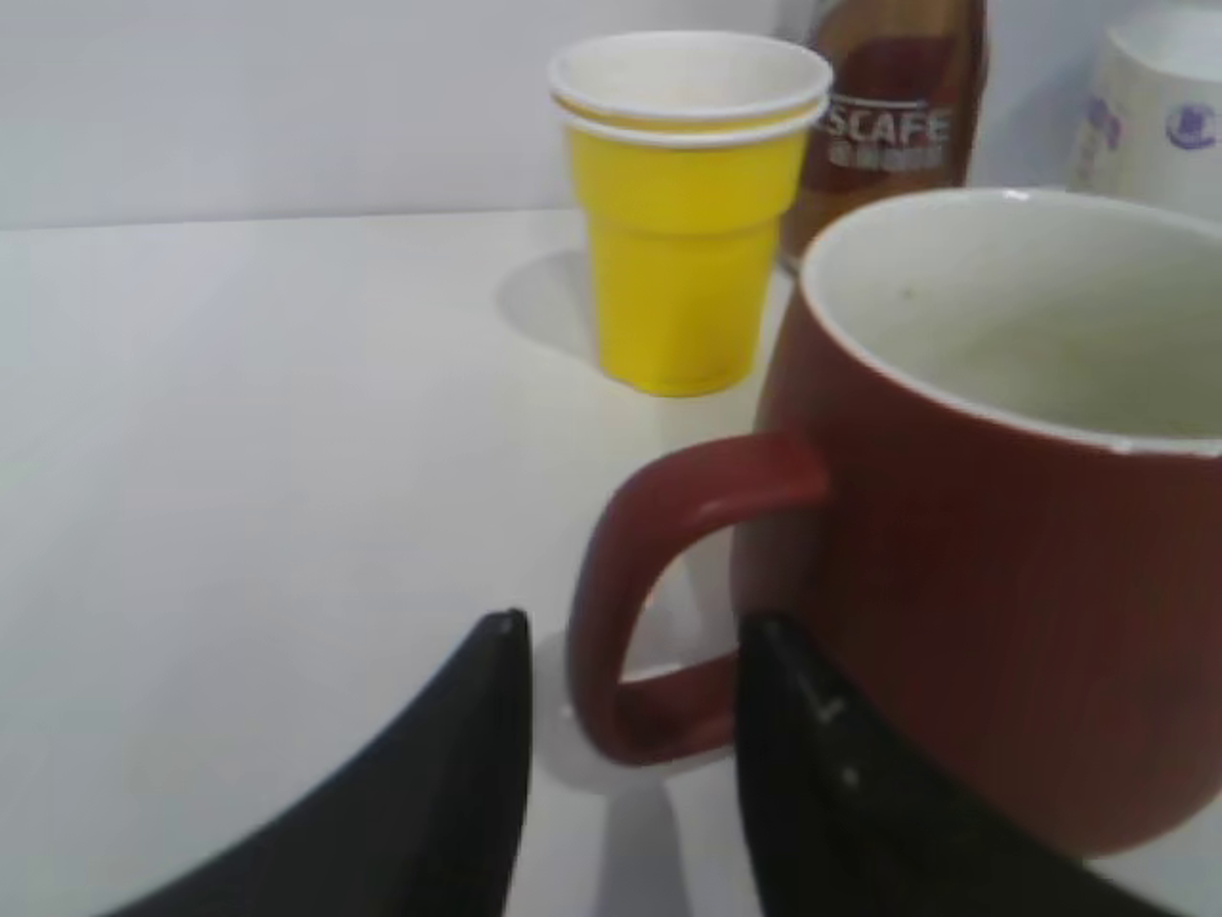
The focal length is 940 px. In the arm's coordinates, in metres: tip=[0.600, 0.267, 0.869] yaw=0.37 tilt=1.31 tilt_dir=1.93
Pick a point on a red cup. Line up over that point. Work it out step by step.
Red cup: at (993, 575)
Going straight down, the gripper lands at: (622, 899)
Error right in the picture ≈ 0.044 m
Error up in the picture ≈ 0.006 m
Picture right, in the arm's axes = (cos(yaw), sin(yaw)) = (cos(0.37), sin(0.37)) = (0.932, 0.362)
Picture up, in the arm's axes = (-sin(yaw), cos(yaw)) = (-0.362, 0.932)
Move = error right * picture right + error up * picture up = 0.044 * (0.932, 0.362) + 0.006 * (-0.362, 0.932) = (0.039, 0.022) m
Target = tip + move = (0.600, 0.267) + (0.039, 0.022) = (0.639, 0.289) m
Length of the move = sqrt(0.039^2 + 0.022^2) = 0.045 m
Lined up already (within 0.02 m)? 0.045 >= 0.02, so no
